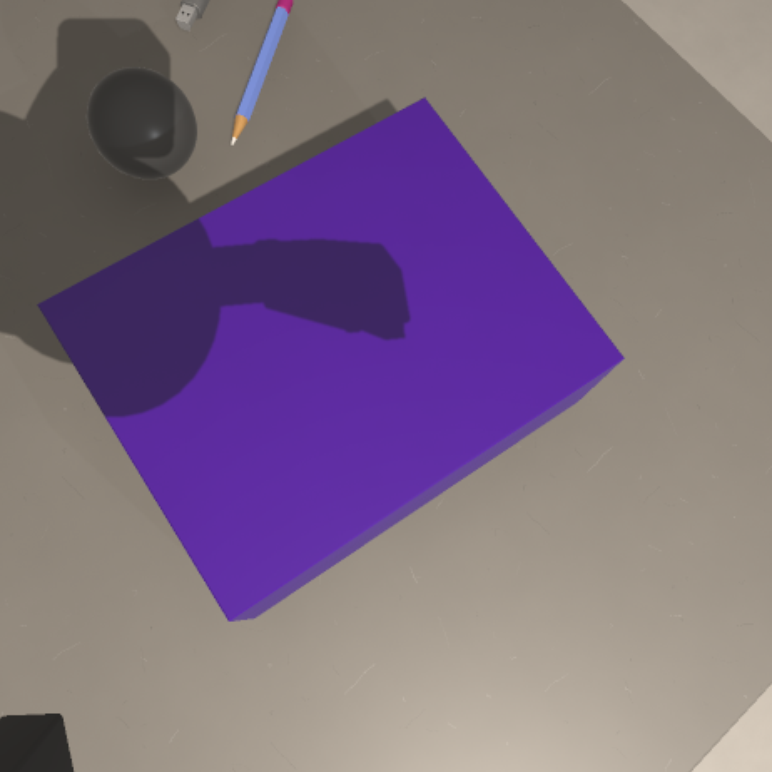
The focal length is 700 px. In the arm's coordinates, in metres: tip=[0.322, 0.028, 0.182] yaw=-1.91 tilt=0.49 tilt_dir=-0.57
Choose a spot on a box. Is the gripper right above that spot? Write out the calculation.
Box: at (328, 355)
Where the gripper would land: (382, 637)
Offset right in the image ≈ -0.022 m
Offset up in the image ≈ 0.126 m
Image right, in the arm's axes = (cos(yaw), sin(yaw)) = (cos(-1.91), sin(-1.91)) = (-0.333, -0.943)
Image up, in the arm's axes = (-sin(yaw), cos(yaw)) = (0.943, -0.333)
Move = offset right · image right + offset up · image up = -0.022 · (-0.333, -0.943) + 0.126 · (0.943, -0.333) = (0.126, -0.021) m
New position = tip + move = (0.322, 0.028) + (0.126, -0.021) = (0.448, 0.007) m
Distance to move = √(0.126² + (-0.021)²) = 0.128 m
Lined up (within 0.02 m)? 0.128 ≥ 0.02, so no
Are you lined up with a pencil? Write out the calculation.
Pencil: at (261, 64)
Where the gripper would land: (382, 637)
Offset right in the image ≈ -0.060 m
Offset up in the image ≈ 0.336 m
Image right, in the arm's axes = (cos(yaw), sin(yaw)) = (cos(-1.91), sin(-1.91)) = (-0.333, -0.943)
Image up, in the arm's axes = (-sin(yaw), cos(yaw)) = (0.943, -0.333)
Move = offset right · image right + offset up · image up = -0.060 · (-0.333, -0.943) + 0.336 · (0.943, -0.333) = (0.337, -0.055) m
New position = tip + move = (0.322, 0.028) + (0.337, -0.055) = (0.659, -0.027) m
Distance to move = √(0.337² + (-0.055)²) = 0.341 m
Lined up (within 0.02 m)? 0.341 ≥ 0.02, so no
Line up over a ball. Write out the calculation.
Ball: at (141, 122)
Where the gripper would land: (382, 637)
Offset right in the image ≈ -0.116 m
Offset up in the image ≈ 0.262 m
Image right, in the arm's axes = (cos(yaw), sin(yaw)) = (cos(-1.91), sin(-1.91)) = (-0.333, -0.943)
Image up, in the arm's axes = (-sin(yaw), cos(yaw)) = (0.943, -0.333)
Move = offset right · image right + offset up · image up = -0.116 · (-0.333, -0.943) + 0.262 · (0.943, -0.333) = (0.286, 0.022) m
New position = tip + move = (0.322, 0.028) + (0.286, 0.022) = (0.608, 0.050) m
Distance to move = √(0.286² + 0.022²) = 0.287 m
Lined up before the move (within 0.02 m)? 0.287 ≥ 0.02, so no
